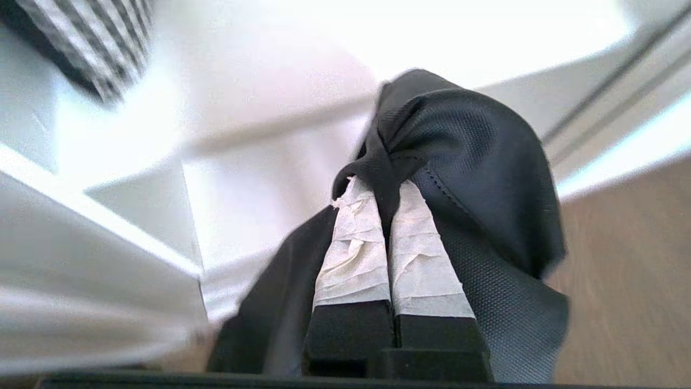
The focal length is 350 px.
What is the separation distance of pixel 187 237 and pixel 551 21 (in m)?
0.73

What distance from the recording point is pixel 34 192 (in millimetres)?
318

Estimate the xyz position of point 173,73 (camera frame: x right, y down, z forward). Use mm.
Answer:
(-202, -147, 415)

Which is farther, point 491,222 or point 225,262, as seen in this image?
point 225,262

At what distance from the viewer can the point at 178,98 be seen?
15.88 inches

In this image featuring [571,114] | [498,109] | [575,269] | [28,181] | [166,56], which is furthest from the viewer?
[575,269]

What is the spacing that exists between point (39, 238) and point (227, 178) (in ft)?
1.82

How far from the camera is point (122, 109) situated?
0.39 meters

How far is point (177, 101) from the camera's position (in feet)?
1.32

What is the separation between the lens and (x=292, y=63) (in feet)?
1.38

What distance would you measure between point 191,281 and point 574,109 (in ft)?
2.56

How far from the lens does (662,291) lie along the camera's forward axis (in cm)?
91.9

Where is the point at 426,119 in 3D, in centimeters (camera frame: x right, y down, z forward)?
(2.8, -2.8, 12.3)

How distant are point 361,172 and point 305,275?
0.04 metres

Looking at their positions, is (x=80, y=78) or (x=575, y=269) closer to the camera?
(x=80, y=78)

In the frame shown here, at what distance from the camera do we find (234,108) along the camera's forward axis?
40.0cm

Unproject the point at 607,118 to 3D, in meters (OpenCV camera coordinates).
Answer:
(0.421, -0.129, 0.565)

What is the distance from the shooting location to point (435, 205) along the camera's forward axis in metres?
0.13

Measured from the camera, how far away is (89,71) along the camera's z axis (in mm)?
339

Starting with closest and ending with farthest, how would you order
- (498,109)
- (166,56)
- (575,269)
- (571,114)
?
(498,109) → (166,56) → (571,114) → (575,269)

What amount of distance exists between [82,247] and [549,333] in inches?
16.97

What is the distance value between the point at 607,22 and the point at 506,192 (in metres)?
0.56

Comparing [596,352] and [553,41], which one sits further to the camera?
[596,352]
